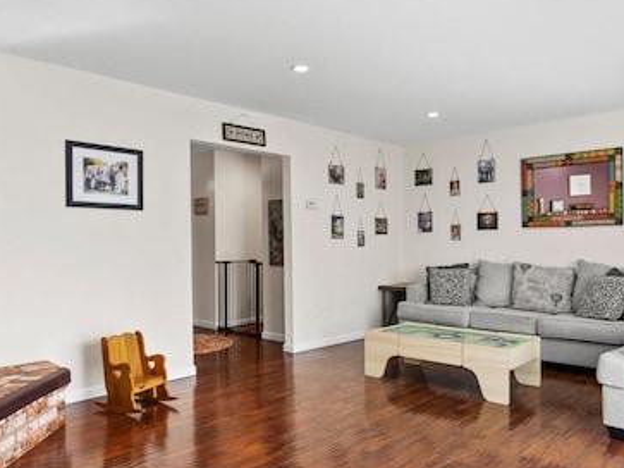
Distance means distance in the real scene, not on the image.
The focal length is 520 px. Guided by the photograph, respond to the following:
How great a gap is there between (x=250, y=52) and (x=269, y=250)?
3.57 metres

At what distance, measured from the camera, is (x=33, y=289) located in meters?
3.67

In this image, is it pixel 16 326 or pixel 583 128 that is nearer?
pixel 16 326

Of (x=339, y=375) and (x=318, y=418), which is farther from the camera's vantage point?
(x=339, y=375)

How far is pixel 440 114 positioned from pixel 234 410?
352cm

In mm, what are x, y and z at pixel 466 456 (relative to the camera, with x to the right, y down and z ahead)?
(835, 1201, 2755)

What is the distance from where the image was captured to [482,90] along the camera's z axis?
178 inches

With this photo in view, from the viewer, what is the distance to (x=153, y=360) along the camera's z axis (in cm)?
388

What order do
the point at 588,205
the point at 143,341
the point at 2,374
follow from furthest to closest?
1. the point at 588,205
2. the point at 143,341
3. the point at 2,374

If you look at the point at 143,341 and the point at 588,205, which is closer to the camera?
the point at 143,341

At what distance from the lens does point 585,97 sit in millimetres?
4744

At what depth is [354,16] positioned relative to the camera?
3.04m

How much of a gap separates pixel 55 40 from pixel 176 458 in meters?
2.65

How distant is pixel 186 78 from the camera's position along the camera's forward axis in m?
4.10

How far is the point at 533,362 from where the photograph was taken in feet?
13.2

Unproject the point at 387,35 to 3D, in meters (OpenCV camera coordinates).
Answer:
(0.48, -1.26, 3.33)

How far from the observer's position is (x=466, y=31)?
10.8ft

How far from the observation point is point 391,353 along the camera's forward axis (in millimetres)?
4285

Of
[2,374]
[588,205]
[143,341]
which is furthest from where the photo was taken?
[588,205]

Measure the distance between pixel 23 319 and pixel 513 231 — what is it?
4.93 metres

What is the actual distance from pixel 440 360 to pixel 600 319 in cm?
177

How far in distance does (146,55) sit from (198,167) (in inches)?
157

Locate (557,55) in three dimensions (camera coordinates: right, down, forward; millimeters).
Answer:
(1754, -1264, 3694)
